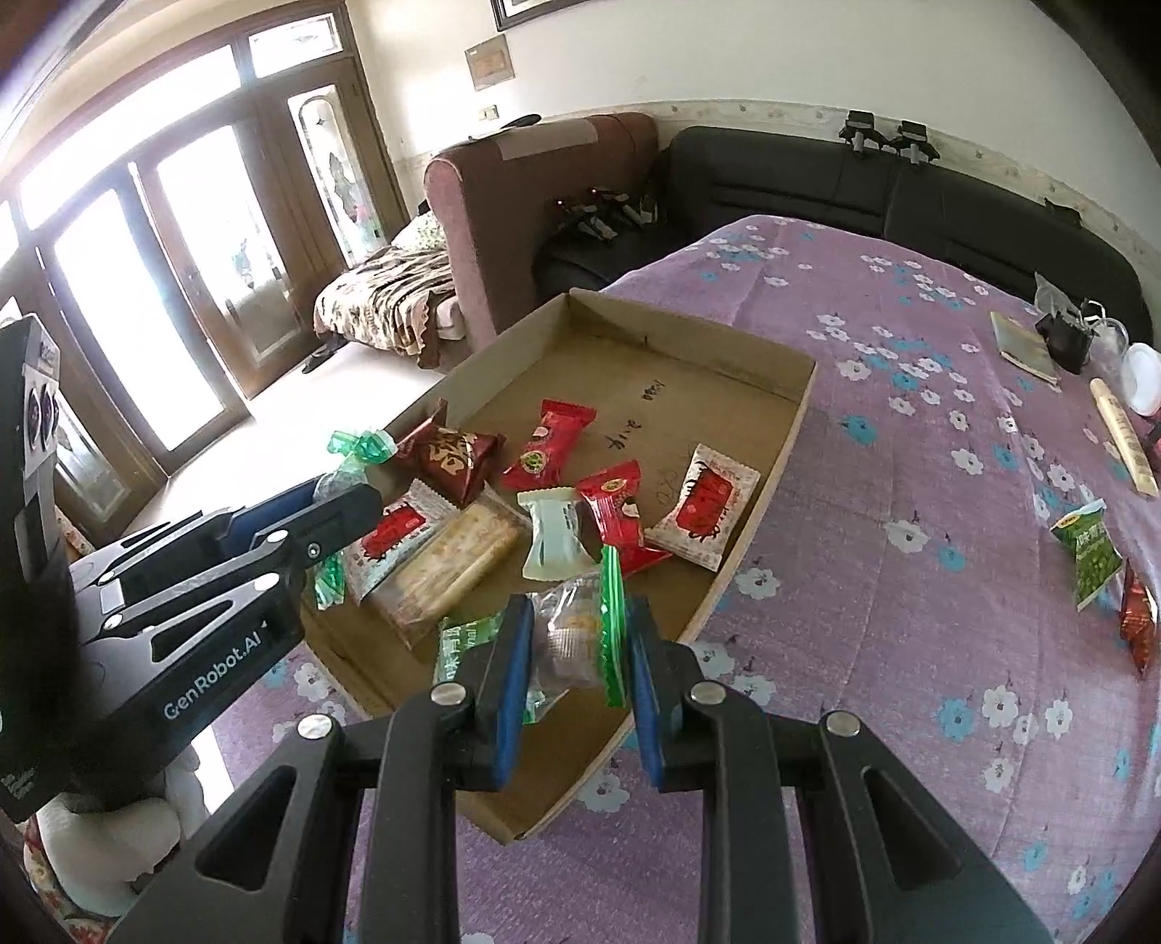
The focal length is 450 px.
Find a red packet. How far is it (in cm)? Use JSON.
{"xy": [542, 460], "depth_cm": 23.8}
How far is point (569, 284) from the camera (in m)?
1.24
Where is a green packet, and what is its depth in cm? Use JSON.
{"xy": [449, 637], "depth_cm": 16.5}
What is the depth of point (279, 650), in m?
0.08
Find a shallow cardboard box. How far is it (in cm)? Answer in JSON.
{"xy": [667, 381], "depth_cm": 29.7}
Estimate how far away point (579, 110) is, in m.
1.49
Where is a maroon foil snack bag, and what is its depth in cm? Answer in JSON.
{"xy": [453, 460], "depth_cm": 24.8}
